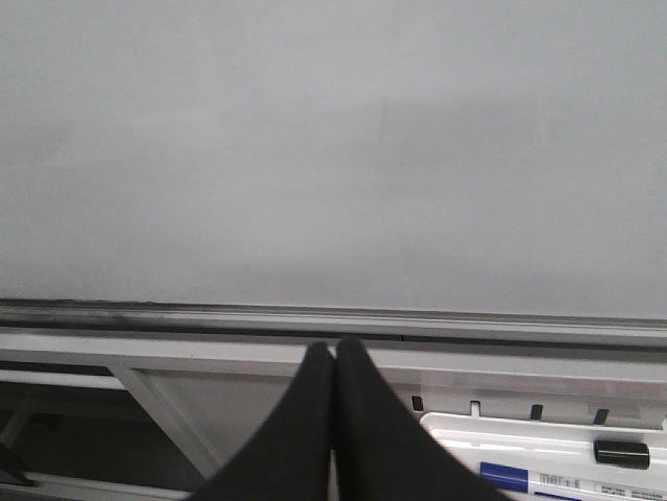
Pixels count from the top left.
[request] How far away from the fingertips is the blank board at (334, 136)? In cm, please. Leave out the unit.
[reply] 11.7
[request] How far away from the fingertips is the blue-labelled marker at (542, 482)? In cm, please. Leave out the unit.
[reply] 28.1
